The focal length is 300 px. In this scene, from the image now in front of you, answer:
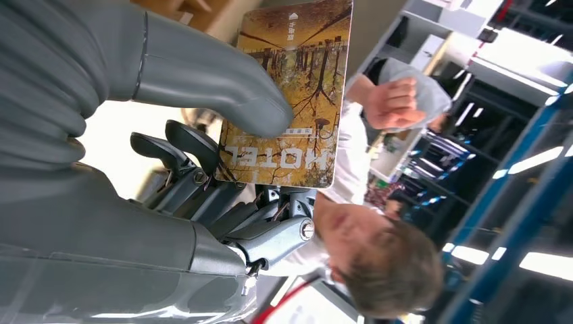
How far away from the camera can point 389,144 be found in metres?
2.938

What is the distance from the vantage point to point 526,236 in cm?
354.1
